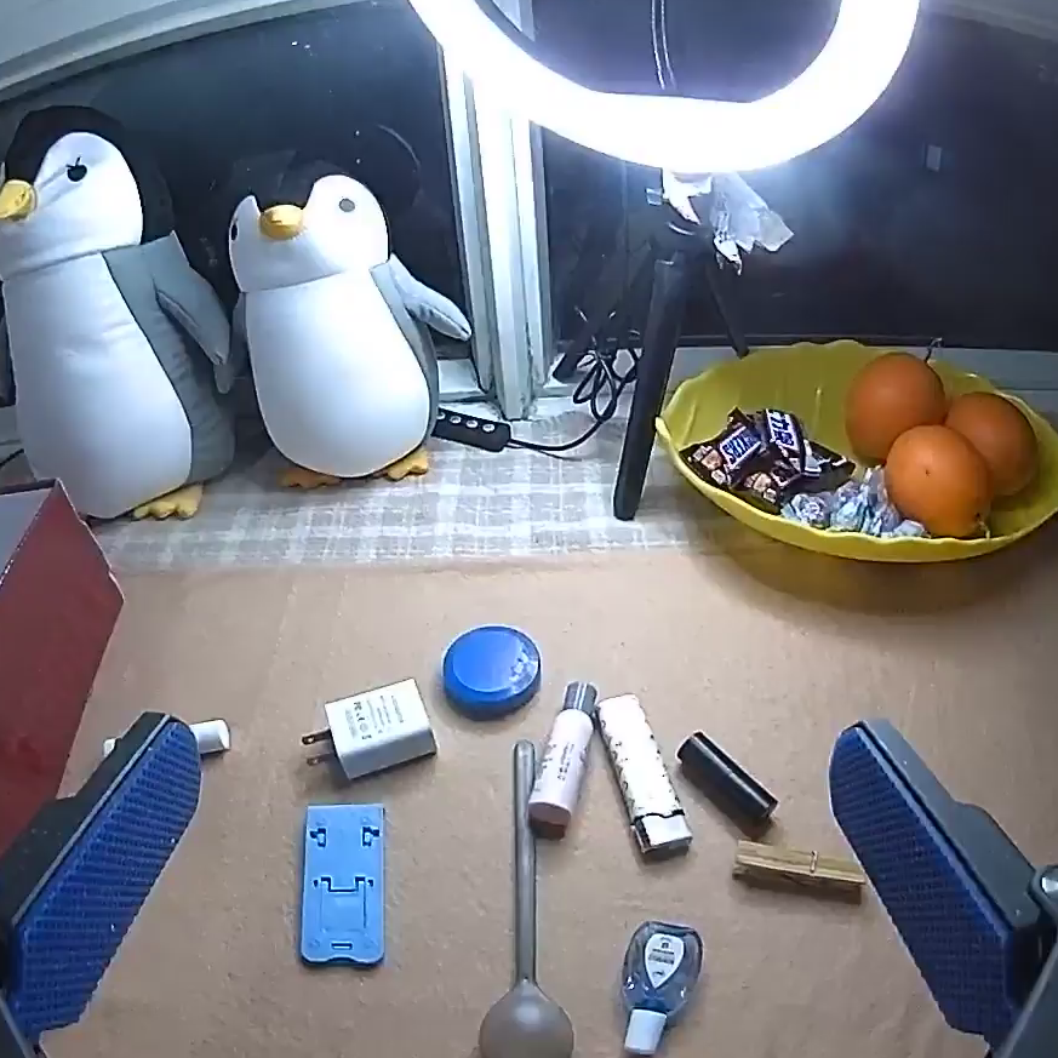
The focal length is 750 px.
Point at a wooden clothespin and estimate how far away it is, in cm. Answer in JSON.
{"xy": [794, 869], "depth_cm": 28.0}
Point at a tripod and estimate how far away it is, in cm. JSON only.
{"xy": [657, 360], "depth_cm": 44.7}
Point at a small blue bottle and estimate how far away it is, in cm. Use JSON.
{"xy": [656, 977], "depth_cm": 24.8}
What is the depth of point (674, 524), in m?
0.473
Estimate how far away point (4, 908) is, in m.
0.060
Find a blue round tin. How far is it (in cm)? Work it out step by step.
Pixel: (492, 672)
Edges: (440, 673), (541, 673)
Span in the image = 541 - 440 = 101 px
Actual span: about 5.2 cm
Depth = focal length * actual span / span in the image = 750 * 5.2 / 101 = 38.6 cm
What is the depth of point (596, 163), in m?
0.477
